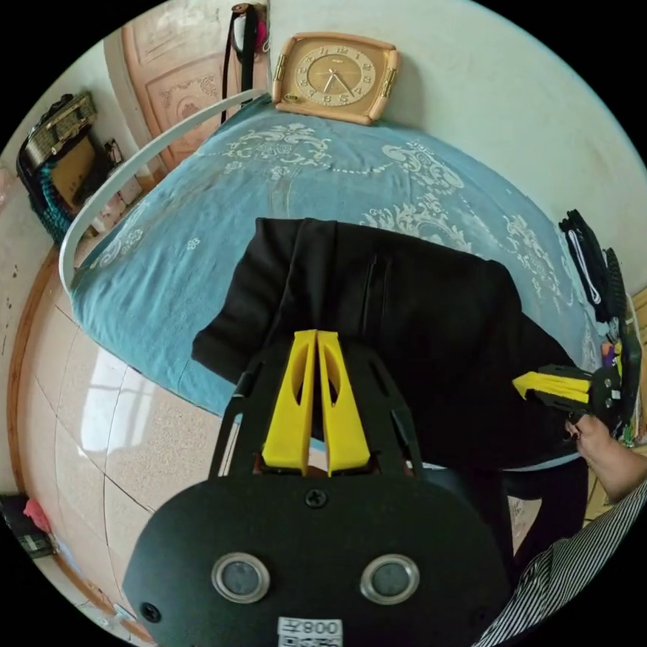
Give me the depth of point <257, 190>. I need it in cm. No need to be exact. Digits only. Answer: 41
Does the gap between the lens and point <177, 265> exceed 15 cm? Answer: yes
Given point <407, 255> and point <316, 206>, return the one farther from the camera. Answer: point <316, 206>
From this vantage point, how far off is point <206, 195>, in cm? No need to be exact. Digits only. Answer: 39
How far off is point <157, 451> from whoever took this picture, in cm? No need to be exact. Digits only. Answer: 69
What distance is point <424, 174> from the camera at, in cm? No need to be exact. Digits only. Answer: 51
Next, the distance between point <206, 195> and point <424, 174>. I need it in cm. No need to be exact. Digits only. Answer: 61
